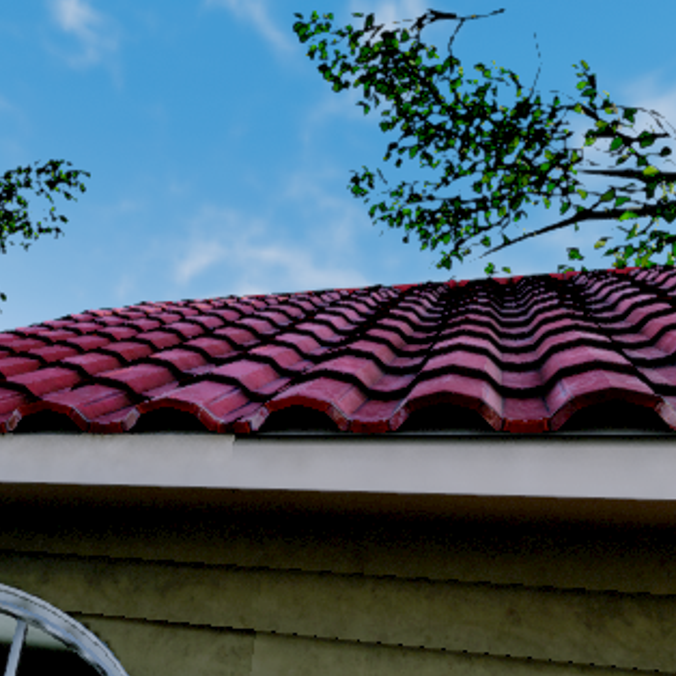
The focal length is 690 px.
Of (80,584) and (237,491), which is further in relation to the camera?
(80,584)

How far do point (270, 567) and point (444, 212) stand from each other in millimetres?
18207

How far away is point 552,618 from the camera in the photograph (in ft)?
7.98

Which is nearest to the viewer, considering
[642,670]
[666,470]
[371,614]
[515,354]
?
[666,470]

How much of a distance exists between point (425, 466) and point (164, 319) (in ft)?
13.0

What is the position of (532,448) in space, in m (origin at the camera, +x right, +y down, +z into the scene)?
(0.61, 0.37, 2.25)

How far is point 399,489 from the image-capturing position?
7.45ft

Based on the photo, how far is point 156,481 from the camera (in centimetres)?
247

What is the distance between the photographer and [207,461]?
2.46m

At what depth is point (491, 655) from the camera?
2415 millimetres

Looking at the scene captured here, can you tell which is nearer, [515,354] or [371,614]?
[371,614]

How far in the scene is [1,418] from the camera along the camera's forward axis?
283 cm

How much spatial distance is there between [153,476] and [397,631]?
1079mm

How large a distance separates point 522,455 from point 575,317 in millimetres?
1822

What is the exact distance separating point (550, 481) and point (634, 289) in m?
2.92

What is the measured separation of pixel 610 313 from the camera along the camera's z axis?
4.46 meters

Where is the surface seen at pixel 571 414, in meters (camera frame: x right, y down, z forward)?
(0.71, 0.26, 2.24)

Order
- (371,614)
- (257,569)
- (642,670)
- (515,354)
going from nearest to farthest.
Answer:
(642,670)
(371,614)
(257,569)
(515,354)

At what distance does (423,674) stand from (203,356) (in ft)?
6.99

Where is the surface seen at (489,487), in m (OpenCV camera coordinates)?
(0.47, 0.49, 2.22)

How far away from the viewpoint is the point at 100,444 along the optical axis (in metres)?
2.59

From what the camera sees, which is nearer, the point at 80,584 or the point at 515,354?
the point at 80,584

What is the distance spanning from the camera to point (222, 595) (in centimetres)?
269
